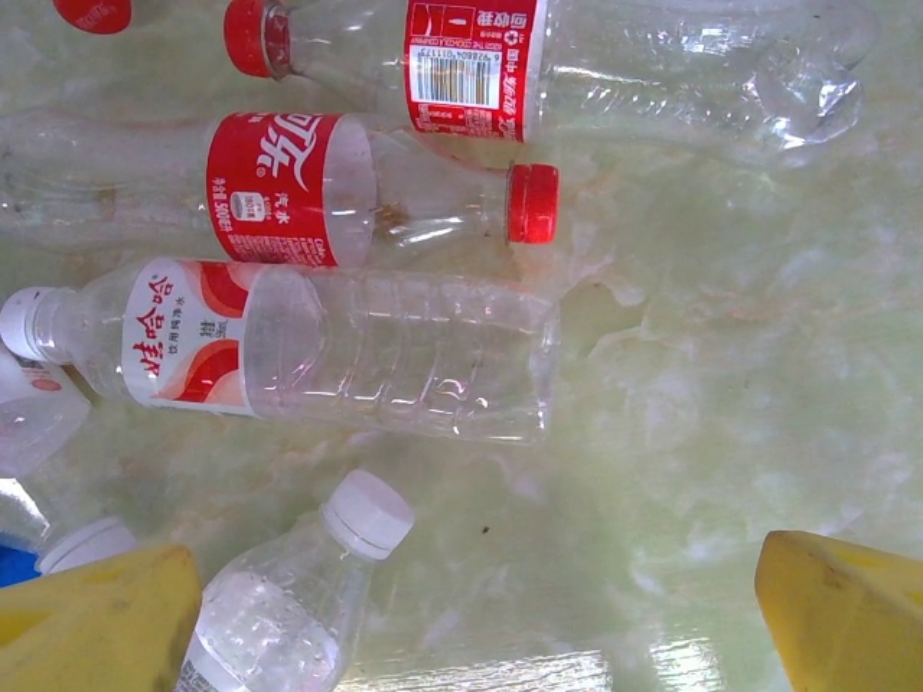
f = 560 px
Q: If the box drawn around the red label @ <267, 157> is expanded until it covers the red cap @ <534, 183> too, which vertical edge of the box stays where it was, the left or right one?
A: Left
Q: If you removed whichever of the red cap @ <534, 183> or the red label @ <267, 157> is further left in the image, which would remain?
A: The red cap
